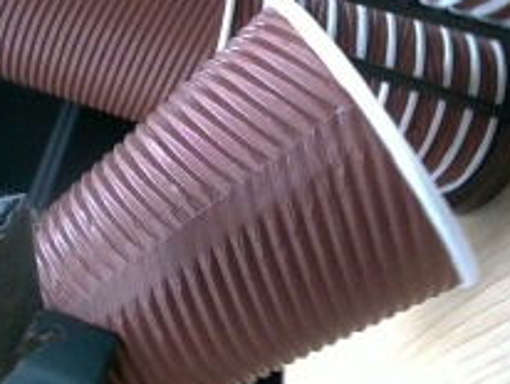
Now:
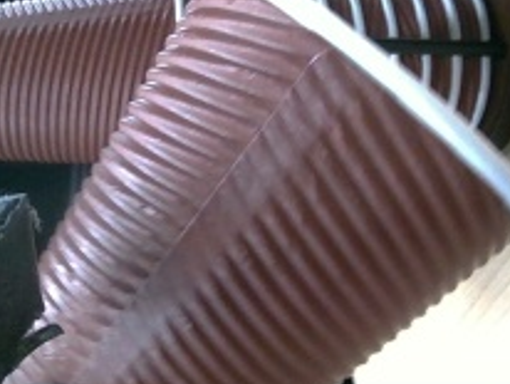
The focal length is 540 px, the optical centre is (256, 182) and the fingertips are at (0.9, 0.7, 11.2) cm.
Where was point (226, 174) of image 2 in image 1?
[246, 177]
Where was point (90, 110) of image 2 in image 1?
[123, 62]
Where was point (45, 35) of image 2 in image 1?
out of view
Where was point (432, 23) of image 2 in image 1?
[455, 73]
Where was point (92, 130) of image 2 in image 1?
[120, 82]
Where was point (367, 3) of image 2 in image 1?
[403, 39]
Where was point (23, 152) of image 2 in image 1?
[48, 85]
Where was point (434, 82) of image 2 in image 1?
[442, 129]
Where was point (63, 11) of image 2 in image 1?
out of view
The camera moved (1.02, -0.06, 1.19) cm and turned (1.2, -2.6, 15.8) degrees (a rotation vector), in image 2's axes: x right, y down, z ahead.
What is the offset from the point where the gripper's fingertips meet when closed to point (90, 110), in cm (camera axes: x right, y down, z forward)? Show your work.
Match in image 1: (123, 62)
Lens distortion: small
Corrected for the turn = (123, 62) rotated by (-1.2, 2.6, -15.8) degrees = (123, 112)
Parallax in x = 123 - 90 = 33 px
Pixels from centre = 123 - 256 = -133 px
Depth = (focal length * move right - pixels from centre * move ahead) / parallax = (540 * 1.02 - (-133) * 1.19) / 33 = (550.8 - (-158.27)) / 33 = 709.07 / 33 = 21.5 cm
Right of the camera = (x - centre x) * depth / focal length = (90 - 256) * 21.5 / 540 = -6.6 cm
Down from the camera = (y - centre y) * depth / focal length = (110 - 182) * 21.5 / 540 = -2.9 cm
Offset = (right, down, depth) - fingertips = (-6.6, -2.9, 21.5) - (0.9, 0.7, 11.2) = (-7.5, -3.6, 10.3) cm
Would closing now pinch that exact spot? no
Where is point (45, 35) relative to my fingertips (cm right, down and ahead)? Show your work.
Match in image 1: out of view, so can't triangulate
Depth by eye ~ 21.1 cm
Right of the camera = (x - centre x) * depth / focal length = (45 - 256) * 21.1 / 540 = -8.2 cm
Down from the camera = (y - centre y) * depth / focal length = (35 - 182) * 21.1 / 540 = -5.7 cm
Offset = (right, down, depth) - fingertips = (-8.2, -5.7, 21.1) - (0.9, 0.7, 11.2) = (-9.1, -6.4, 9.9) cm
Would closing now pinch that exact spot? no
